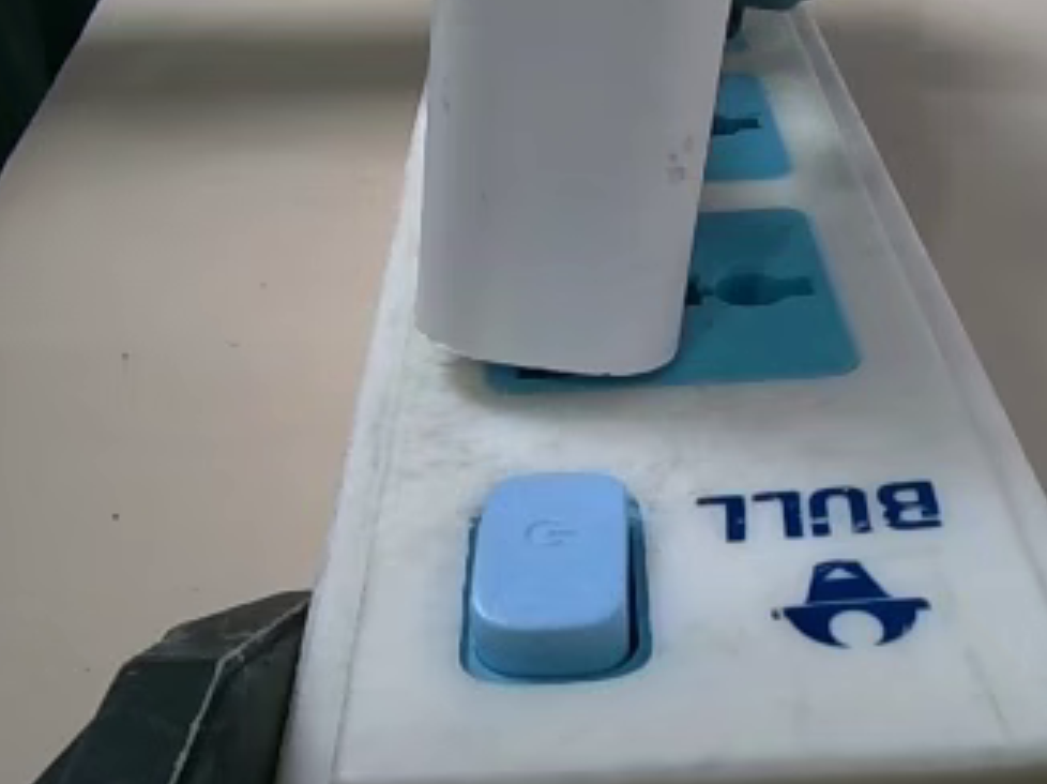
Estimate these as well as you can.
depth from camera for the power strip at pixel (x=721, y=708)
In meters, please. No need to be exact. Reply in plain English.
In camera coordinates, the power strip at pixel (x=721, y=708) has a depth of 0.08 meters.

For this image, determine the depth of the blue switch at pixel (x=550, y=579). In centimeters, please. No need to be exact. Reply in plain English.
From the viewpoint of this photo, the blue switch at pixel (x=550, y=579) is 8 centimeters away.

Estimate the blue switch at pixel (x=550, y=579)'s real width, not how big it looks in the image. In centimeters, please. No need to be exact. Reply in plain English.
The span of the blue switch at pixel (x=550, y=579) from edge to edge is 1 centimeter.

